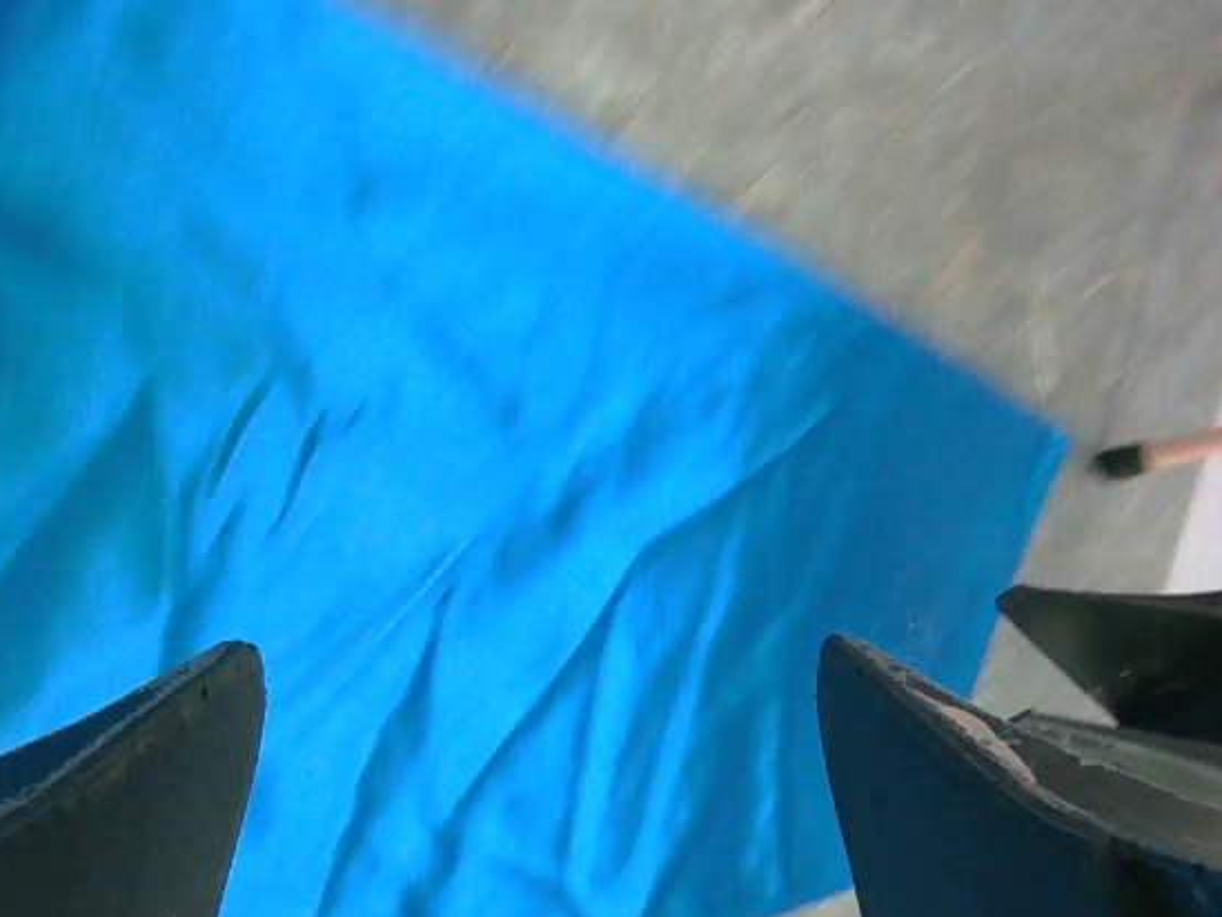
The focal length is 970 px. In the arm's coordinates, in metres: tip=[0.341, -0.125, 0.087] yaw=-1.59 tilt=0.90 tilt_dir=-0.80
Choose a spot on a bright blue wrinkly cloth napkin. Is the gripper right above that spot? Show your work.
Bright blue wrinkly cloth napkin: pixel (272, 366)
Where the gripper would land: (295, 549)
Offset right in the picture ≈ -0.003 m
Offset up in the picture ≈ 0.039 m
Picture right, in the arm's axes = (cos(yaw), sin(yaw)) = (cos(-1.59), sin(-1.59)) = (-0.019, -1.000)
Picture up, in the arm's axes = (-sin(yaw), cos(yaw)) = (1.000, -0.019)
Move = offset right × picture right + offset up × picture up = -0.003 × (-0.019, -1.000) + 0.039 × (1.000, -0.019) = (0.039, 0.002) m
New position = tip + move = (0.341, -0.125) + (0.039, 0.002) = (0.380, -0.123) m
Distance to move = √(0.039² + 0.002²) = 0.039 m
Lined up (within 0.02 m)? 0.039 ≥ 0.02, so no
